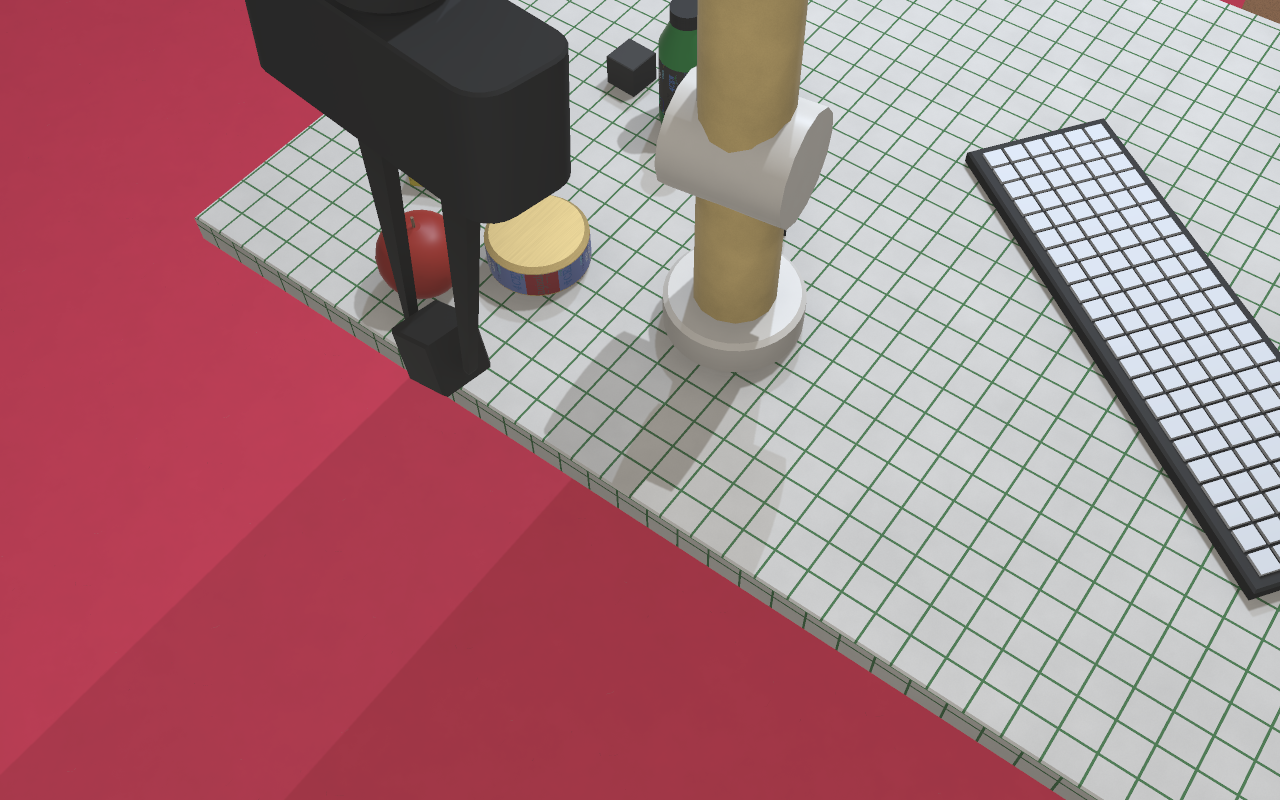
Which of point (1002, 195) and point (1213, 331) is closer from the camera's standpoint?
point (1213, 331)

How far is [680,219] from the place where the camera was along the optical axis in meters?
1.058

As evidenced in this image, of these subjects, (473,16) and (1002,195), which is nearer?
(473,16)

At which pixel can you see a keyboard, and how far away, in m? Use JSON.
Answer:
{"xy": [1154, 329], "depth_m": 0.963}

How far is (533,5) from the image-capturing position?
121.7cm

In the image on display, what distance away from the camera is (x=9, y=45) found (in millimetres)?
2540

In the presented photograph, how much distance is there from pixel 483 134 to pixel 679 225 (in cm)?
67.0

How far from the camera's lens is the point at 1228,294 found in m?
0.980

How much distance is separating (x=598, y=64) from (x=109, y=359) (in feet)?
4.175

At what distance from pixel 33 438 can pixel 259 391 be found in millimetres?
357

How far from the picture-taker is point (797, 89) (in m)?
0.789

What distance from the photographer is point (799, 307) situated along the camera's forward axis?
3.145 ft

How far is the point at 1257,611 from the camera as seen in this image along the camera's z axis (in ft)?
2.787

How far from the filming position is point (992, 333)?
985mm

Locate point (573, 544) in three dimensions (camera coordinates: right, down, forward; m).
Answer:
(-0.099, 0.215, 1.882)

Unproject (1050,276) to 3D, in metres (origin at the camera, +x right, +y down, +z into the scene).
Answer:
(0.324, -0.098, 0.998)

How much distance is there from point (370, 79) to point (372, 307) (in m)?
0.610

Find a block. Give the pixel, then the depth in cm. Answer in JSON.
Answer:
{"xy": [631, 67], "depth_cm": 111.8}
